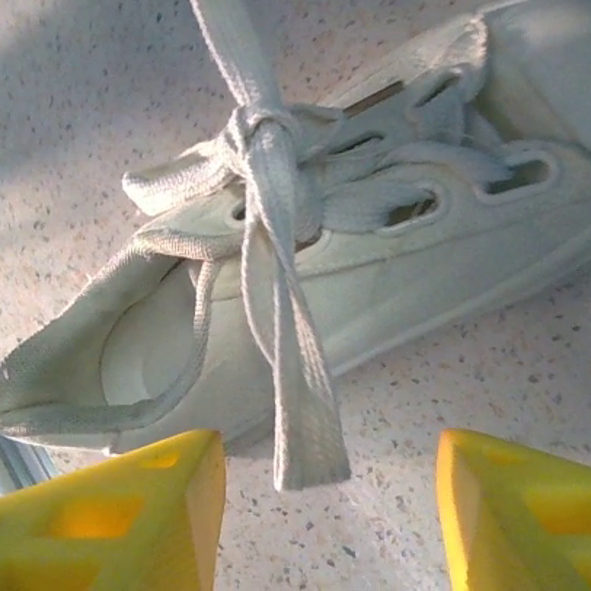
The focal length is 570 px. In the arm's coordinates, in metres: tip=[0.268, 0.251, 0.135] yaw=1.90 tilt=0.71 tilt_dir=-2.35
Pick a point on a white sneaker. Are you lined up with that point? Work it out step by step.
White sneaker: pixel (530, 133)
Going straight down, the gripper lands at: (452, 393)
Offset right in the picture ≈ 0.034 m
Offset up in the picture ≈ 0.077 m
Picture right, in the arm's axes = (cos(yaw), sin(yaw)) = (cos(1.90), sin(1.90)) = (-0.323, 0.946)
Picture up, in the arm's axes = (-sin(yaw), cos(yaw)) = (-0.946, -0.323)
Move = offset right × picture right + offset up × picture up = 0.034 × (-0.323, 0.946) + 0.077 × (-0.946, -0.323) = (-0.084, 0.007) m
New position = tip + move = (0.268, 0.251) + (-0.084, 0.007) = (0.184, 0.258) m
Length of the move = √((-0.084)² + 0.007²) = 0.084 m
Lined up (within 0.02 m)? 0.084 ≥ 0.02, so no
